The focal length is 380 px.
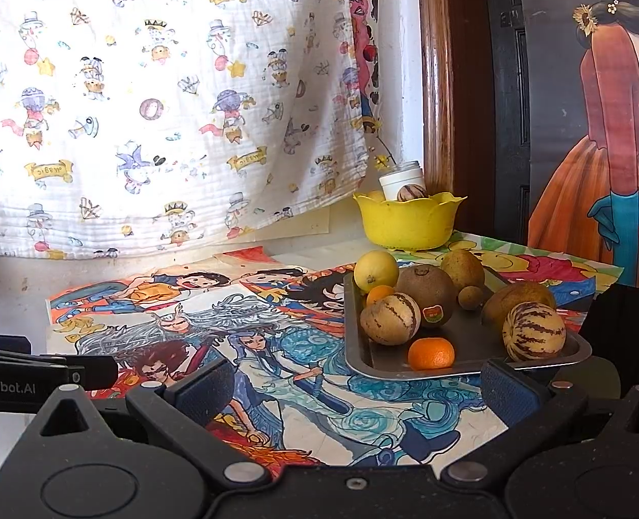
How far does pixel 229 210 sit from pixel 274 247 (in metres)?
0.140

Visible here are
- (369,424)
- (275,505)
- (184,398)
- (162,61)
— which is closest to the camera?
(275,505)

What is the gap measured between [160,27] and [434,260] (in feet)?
1.935

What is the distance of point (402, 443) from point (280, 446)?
0.229 ft

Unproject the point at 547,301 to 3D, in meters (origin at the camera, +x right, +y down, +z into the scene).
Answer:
(0.196, 0.036, 0.287)

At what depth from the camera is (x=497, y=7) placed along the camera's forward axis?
2.562ft

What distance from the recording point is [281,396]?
0.256 meters

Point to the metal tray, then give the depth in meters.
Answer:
[358,353], 0.281 meters

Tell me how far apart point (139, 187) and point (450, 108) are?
63.1 cm

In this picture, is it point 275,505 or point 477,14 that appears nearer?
point 275,505

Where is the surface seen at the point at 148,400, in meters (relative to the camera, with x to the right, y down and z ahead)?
(-0.041, 0.032, 0.078)

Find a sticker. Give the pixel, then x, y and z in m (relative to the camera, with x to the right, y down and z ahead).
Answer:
(431,314), at (0.102, 0.050, 0.334)

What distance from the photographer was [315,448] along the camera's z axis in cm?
19.8

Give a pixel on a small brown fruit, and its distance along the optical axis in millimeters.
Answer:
[470,298], 382 millimeters

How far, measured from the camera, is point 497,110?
86.5 cm

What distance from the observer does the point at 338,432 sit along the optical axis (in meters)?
0.210

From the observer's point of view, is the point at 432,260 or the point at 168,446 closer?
the point at 168,446

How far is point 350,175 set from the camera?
0.744 meters

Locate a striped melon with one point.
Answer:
(390,318)

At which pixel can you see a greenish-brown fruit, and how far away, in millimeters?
(462,268), 413 millimeters

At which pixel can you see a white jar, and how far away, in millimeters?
[401, 178], 658 millimeters

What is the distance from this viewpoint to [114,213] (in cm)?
46.3

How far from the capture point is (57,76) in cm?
38.6
